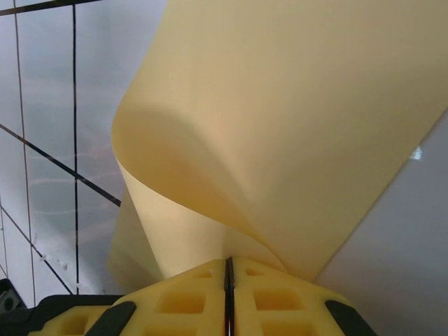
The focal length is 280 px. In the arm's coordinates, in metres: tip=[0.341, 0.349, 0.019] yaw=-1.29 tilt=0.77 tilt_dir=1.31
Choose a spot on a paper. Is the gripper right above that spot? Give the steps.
Paper: pixel (294, 105)
Where the gripper would land: (241, 266)
Error right in the picture ≈ 0.022 m
Error up in the picture ≈ 0.053 m
Picture right, in the arm's axes = (cos(yaw), sin(yaw)) = (cos(-1.29), sin(-1.29)) = (0.277, -0.961)
Picture up, in the arm's axes = (-sin(yaw), cos(yaw)) = (0.961, 0.277)
Move = error right * picture right + error up * picture up = 0.022 * (0.277, -0.961) + 0.053 * (0.961, 0.277) = (0.057, -0.006) m
Goal = tip + move = (0.341, 0.349) + (0.057, -0.006) = (0.398, 0.343) m
Length of the move = sqrt(0.057^2 + (-0.006)^2) = 0.057 m
Lined up (within 0.02 m)? 0.057 >= 0.02, so no
